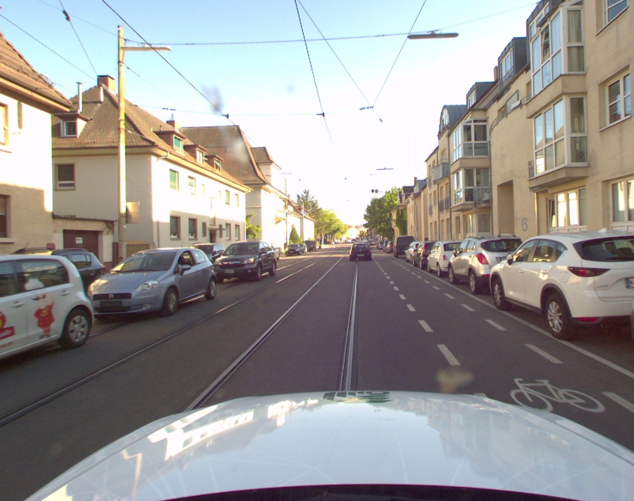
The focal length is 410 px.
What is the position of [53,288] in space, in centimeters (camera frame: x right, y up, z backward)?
(-373, -53, -620)

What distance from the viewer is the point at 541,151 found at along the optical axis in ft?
43.7

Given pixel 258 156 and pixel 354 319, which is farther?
pixel 258 156

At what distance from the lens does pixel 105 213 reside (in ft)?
77.7

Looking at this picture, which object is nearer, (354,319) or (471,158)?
(354,319)

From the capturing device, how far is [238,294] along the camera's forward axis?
12203 mm

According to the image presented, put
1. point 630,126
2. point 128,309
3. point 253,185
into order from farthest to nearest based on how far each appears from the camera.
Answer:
point 253,185 > point 630,126 > point 128,309

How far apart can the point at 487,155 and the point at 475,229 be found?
174 inches

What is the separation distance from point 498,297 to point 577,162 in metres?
7.79

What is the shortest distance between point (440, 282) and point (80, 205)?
20.3 metres

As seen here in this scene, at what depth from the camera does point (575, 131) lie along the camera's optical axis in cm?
1251

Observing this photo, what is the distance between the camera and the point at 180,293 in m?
9.66

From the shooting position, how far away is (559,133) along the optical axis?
1203 centimetres

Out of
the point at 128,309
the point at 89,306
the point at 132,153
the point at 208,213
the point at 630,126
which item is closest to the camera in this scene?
the point at 89,306

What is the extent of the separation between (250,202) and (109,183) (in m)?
25.9

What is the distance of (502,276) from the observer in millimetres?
8411

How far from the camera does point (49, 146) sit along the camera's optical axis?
16.0 meters

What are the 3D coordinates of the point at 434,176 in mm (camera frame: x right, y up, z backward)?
(9338, 5733, -31154)

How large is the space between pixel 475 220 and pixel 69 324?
862 inches

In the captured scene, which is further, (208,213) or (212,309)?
(208,213)

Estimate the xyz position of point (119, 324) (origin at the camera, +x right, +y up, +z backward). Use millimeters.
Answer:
(-3761, -1400, -8250)

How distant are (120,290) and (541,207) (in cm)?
1508

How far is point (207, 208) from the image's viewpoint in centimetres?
3150
